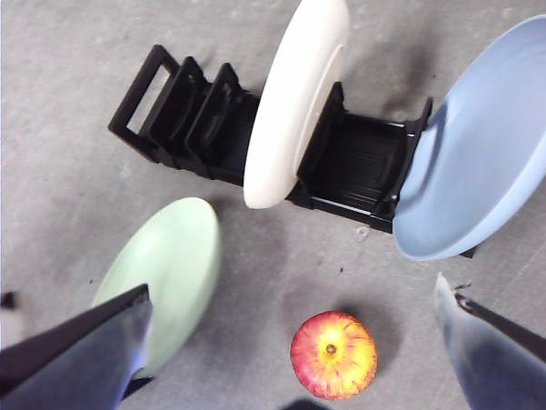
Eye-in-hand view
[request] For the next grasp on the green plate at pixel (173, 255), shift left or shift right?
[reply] Left.
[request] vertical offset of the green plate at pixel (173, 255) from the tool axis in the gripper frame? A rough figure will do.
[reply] 12 cm down.
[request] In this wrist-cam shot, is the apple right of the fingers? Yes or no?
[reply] Yes.
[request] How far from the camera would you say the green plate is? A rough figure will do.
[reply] 44 cm.
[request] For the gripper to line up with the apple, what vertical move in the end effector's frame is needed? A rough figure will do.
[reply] 15 cm down.
